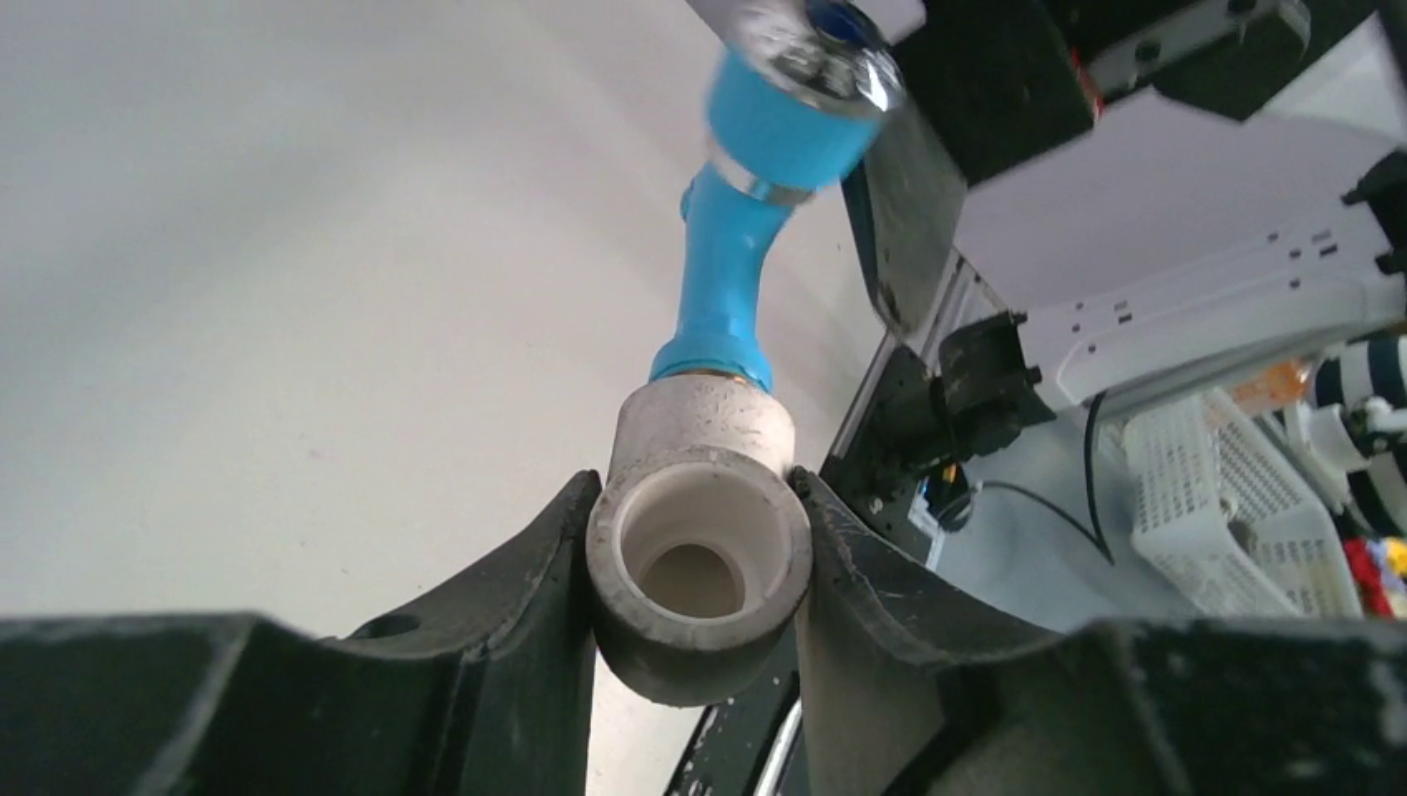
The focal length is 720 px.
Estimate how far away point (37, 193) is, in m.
0.33
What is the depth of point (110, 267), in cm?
33.7
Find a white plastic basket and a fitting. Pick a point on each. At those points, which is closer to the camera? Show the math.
White plastic basket: at (1296, 572), depth: about 91.8 cm
Fitting: at (701, 531), depth: about 13.1 cm
Compare the depths: 13.1 < 91.8
Closer to the camera: fitting
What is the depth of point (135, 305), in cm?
33.7
